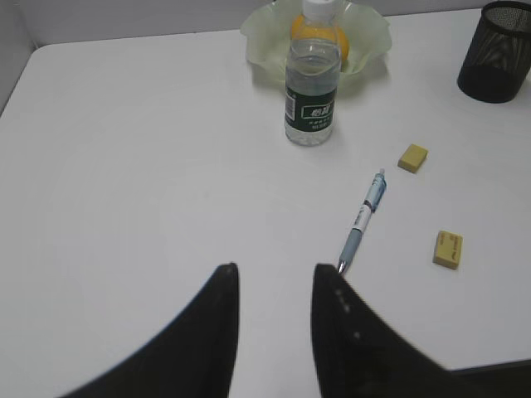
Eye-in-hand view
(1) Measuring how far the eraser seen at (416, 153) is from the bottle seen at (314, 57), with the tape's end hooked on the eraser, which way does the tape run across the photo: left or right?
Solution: left
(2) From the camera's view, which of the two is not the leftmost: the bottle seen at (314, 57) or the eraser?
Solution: the eraser
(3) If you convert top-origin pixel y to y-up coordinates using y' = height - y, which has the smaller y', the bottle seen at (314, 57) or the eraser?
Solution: the eraser
